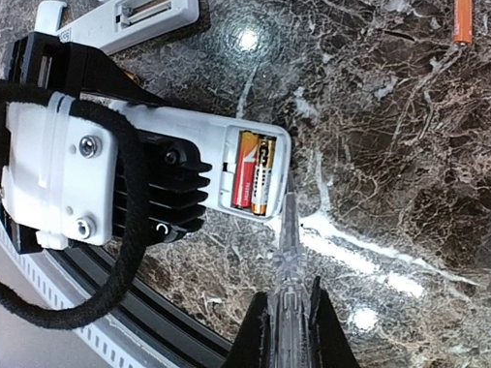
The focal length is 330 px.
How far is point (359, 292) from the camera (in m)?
0.178
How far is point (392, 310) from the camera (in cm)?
17.2
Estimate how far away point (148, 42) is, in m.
0.219
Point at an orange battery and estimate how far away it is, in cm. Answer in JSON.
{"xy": [464, 2], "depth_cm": 15.3}
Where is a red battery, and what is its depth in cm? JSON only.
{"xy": [249, 139], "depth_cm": 18.0}
